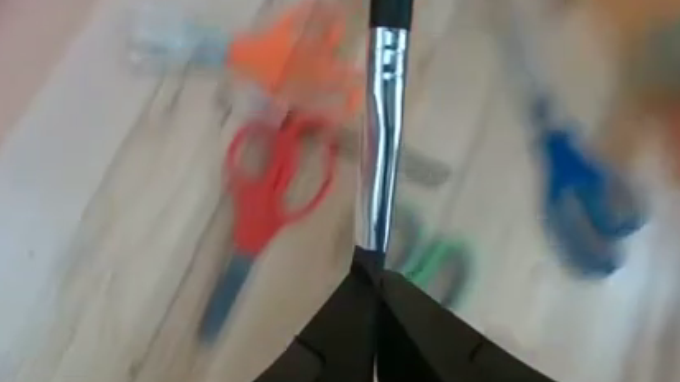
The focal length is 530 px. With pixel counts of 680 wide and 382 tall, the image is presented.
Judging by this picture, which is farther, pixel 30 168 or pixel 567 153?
pixel 567 153

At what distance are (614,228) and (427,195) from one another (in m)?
0.148

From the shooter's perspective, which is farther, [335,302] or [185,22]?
[185,22]

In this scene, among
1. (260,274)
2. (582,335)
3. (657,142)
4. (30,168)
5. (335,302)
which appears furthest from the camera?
(657,142)

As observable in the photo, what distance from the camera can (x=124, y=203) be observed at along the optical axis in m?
0.246

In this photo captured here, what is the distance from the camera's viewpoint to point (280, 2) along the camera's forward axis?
29.6 centimetres

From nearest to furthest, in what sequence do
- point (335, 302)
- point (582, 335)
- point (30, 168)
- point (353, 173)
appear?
point (335, 302) < point (30, 168) < point (353, 173) < point (582, 335)

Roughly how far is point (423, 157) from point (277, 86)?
9.5cm

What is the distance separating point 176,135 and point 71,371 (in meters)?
0.117

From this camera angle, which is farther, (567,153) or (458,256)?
(567,153)

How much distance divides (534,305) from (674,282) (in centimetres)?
13.0

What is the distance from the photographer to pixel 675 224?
393 mm

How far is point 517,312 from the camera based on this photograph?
325mm

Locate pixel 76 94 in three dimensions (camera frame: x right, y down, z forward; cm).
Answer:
(-12.3, -4.5, 24.7)

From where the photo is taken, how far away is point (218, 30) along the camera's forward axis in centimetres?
27.9

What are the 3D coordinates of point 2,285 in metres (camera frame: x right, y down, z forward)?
(-0.144, 0.040, 0.222)

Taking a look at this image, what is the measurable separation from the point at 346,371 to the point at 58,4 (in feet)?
0.835

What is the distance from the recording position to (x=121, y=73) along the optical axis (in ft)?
0.840

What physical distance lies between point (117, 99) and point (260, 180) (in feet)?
0.258

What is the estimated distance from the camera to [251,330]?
0.259 meters

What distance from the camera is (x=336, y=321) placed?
0.081m

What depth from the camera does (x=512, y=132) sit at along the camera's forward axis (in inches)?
13.61

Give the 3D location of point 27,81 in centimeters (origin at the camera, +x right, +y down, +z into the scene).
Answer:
(-14.2, -5.0, 23.9)
